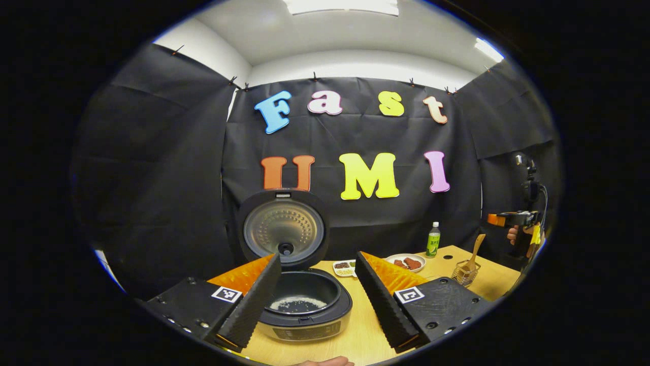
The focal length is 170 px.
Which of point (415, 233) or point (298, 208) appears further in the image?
point (415, 233)

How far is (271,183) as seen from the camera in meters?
0.90

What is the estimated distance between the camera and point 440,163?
81.8 cm

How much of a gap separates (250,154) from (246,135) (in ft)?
0.49

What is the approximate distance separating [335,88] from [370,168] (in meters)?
0.67

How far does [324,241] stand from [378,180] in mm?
605

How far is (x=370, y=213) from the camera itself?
2.855ft

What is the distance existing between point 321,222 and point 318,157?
0.60 meters

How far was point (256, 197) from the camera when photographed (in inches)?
13.22

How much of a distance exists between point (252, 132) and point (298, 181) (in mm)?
481

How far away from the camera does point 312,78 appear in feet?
3.16

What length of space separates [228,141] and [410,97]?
4.277 feet

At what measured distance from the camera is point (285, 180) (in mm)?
907

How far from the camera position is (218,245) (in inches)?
29.49

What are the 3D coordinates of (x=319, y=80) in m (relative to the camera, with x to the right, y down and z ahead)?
(-0.038, -0.866, 0.944)

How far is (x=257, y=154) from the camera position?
0.92m

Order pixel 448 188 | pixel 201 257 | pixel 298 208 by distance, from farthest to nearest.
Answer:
pixel 448 188 → pixel 201 257 → pixel 298 208

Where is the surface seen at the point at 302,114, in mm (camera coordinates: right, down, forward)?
(-140, -512, 939)

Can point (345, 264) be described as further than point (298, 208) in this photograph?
Yes

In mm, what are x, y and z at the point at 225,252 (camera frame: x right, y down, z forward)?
(-608, 467, 780)

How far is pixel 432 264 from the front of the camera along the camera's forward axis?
0.53 m

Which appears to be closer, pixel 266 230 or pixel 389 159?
pixel 266 230

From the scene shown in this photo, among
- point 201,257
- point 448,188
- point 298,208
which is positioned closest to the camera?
point 298,208
